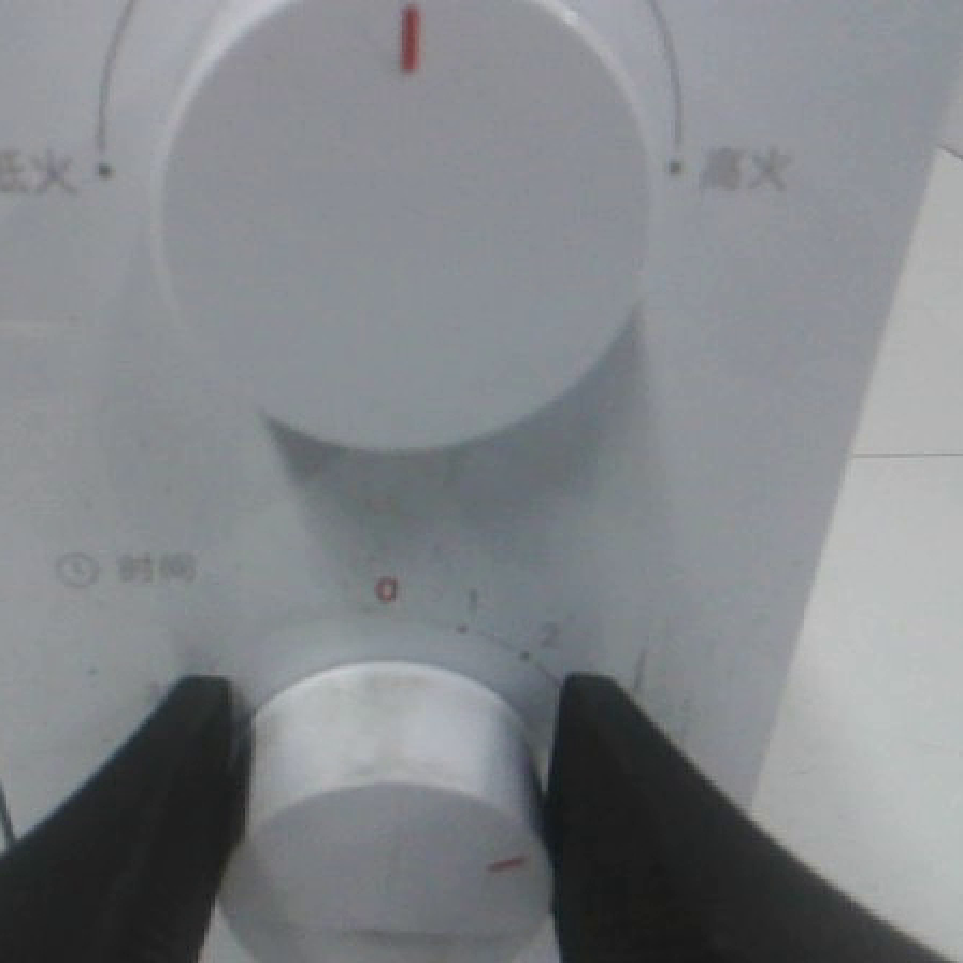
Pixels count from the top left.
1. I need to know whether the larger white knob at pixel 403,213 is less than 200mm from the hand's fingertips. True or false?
True
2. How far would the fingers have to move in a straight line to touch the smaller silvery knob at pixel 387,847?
Approximately 1.2cm
